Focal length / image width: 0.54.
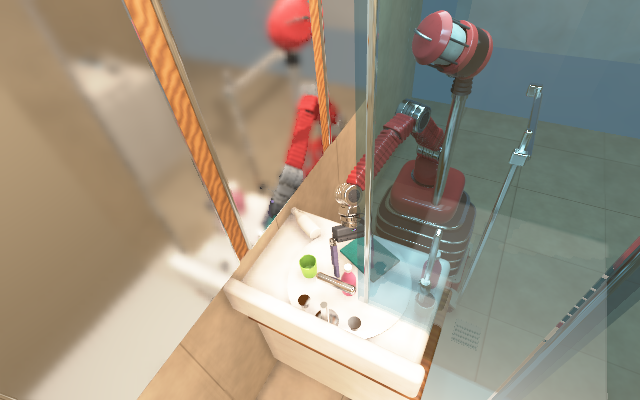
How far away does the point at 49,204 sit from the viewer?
0.472 metres

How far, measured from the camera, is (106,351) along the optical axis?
629mm

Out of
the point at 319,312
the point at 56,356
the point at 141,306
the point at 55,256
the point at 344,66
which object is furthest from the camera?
the point at 319,312

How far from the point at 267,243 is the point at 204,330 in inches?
16.65

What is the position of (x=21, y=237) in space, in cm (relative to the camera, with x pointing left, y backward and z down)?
(38.0, -45.3, 4.8)

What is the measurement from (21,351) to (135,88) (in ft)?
1.327

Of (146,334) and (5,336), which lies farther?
(146,334)

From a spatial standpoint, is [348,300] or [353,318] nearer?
[353,318]

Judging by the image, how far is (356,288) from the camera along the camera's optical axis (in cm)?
133.2

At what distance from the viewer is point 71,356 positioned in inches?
22.39

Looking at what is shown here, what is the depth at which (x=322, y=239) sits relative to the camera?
4.997 ft

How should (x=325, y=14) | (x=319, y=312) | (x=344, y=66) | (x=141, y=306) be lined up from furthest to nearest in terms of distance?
(x=319, y=312) → (x=344, y=66) → (x=325, y=14) → (x=141, y=306)

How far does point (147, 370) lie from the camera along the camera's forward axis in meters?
0.740

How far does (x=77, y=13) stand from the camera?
43.7 cm

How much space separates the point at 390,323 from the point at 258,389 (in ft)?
3.536

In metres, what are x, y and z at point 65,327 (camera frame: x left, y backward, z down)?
(0.390, -0.545, 0.195)

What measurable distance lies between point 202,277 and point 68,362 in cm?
29.3

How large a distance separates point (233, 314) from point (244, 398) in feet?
2.093

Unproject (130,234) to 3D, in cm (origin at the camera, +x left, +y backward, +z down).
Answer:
(32.1, -60.3, 5.8)

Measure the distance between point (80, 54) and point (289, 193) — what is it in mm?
687

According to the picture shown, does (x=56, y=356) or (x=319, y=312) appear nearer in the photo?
(x=56, y=356)

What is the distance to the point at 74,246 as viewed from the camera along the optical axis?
52.0cm

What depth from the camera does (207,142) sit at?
0.711m
